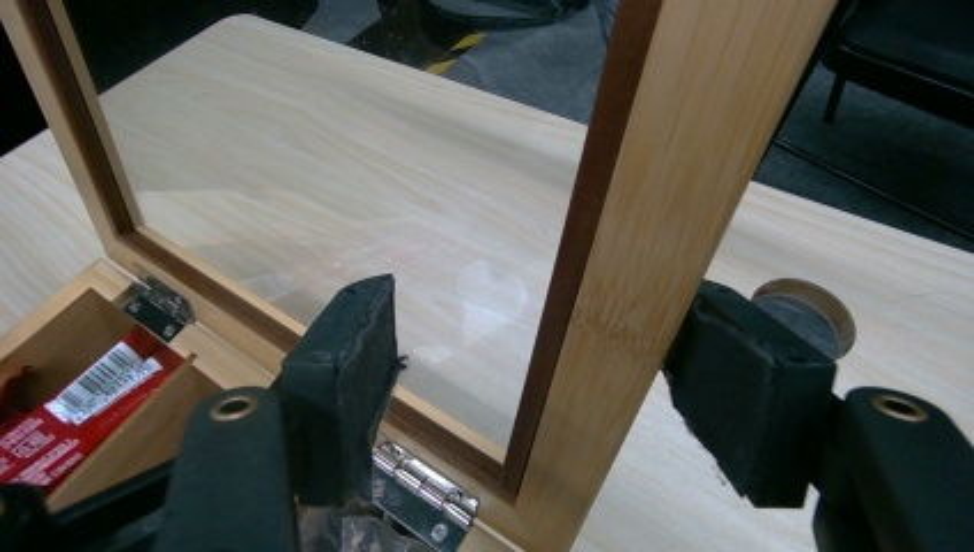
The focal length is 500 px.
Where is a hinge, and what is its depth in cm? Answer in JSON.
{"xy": [428, 502], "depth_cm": 15.4}
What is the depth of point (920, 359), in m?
0.240
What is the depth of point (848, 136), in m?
1.174
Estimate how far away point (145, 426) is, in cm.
18.1
